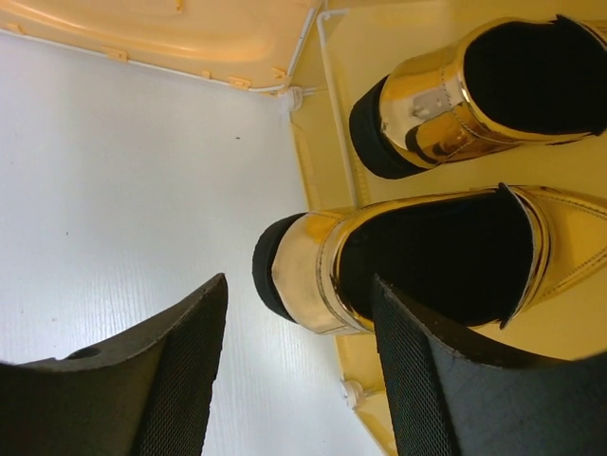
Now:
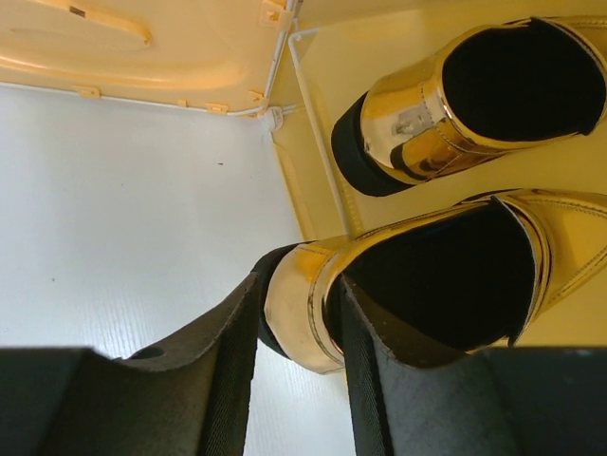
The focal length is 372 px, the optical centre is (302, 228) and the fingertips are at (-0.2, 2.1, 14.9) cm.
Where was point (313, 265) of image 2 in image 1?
[323, 228]
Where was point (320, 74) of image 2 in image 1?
[344, 54]
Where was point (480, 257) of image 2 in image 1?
[481, 242]
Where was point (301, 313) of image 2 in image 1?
[308, 273]
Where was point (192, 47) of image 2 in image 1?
[222, 17]
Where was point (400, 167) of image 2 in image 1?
[414, 149]
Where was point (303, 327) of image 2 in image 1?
[310, 286]
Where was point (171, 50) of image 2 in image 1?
[200, 19]
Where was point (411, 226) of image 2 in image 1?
[418, 201]
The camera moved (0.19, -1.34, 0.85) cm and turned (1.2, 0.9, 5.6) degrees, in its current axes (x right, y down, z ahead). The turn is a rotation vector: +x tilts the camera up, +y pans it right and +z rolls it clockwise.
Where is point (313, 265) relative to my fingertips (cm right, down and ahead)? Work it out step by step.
Match in image 1: (323, 228)
Lens distortion: small
With the camera's turn undone = (323, 228) rotated by (-1.2, -0.9, -5.6) degrees = (317, 234)
Disparity in y = 234 - 265 = -31 px
Pixels from centre = 234 - 228 = 6 px
Depth = (focal length · move down - pixels from centre · move ahead) / disparity = (372 · (-1.34) - 6 · 0.85) / (-31) = (-498.48 - 5.1) / (-31) = -503.58 / (-31) = 16.2 cm
Right of the camera = (x - centre x) · depth / focal length = (313 - 302) · 16.2 / 372 = 0.5 cm
Down from the camera = (y - centre y) · depth / focal length = (265 - 228) · 16.2 / 372 = 1.6 cm
Offset = (right, down, depth) - fingertips = (0.5, 1.6, 16.2) - (-0.2, 2.1, 14.9) = (0.7, -0.5, 1.3) cm
Between the fingers? maybe
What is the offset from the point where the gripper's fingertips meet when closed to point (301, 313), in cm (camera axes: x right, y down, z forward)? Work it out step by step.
Match in image 1: (308, 273)
Lens distortion: small
With the camera's turn undone = (308, 273) rotated by (-1.2, -0.9, -5.6) degrees = (307, 280)
Disparity in y = 280 - 313 = -33 px
Pixels from centre = 280 - 228 = 52 px
Depth = (focal length · move down - pixels from centre · move ahead) / disparity = (372 · (-1.34) - 52 · 0.85) / (-33) = (-498.48 - 44.2) / (-33) = -542.68 / (-33) = 16.4 cm
Right of the camera = (x - centre x) · depth / focal length = (301 - 302) · 16.4 / 372 = 0.0 cm
Down from the camera = (y - centre y) · depth / focal length = (313 - 228) · 16.4 / 372 = 3.7 cm
Offset = (right, down, depth) - fingertips = (0.0, 3.7, 16.4) - (-0.2, 2.1, 14.9) = (0.2, 1.6, 1.5) cm
Between the fingers? no
